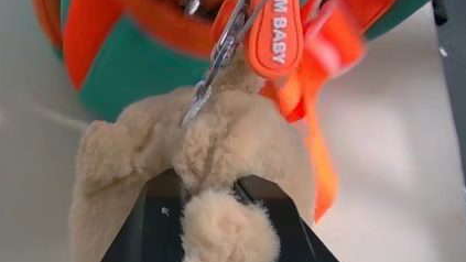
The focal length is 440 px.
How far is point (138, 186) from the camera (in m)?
0.10
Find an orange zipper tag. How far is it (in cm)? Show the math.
Pixel: (275, 45)
Edges: (255, 20), (301, 20)
Size in pixels = 301 - 255 = 46 px
True size ~ 1.0 cm
Distance = focal length * true size / size in pixels = 440 * 1.0 / 46 = 9.6 cm
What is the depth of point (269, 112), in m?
0.10
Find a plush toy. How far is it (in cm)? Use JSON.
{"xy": [238, 138], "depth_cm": 9.2}
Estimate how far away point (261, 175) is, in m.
0.09
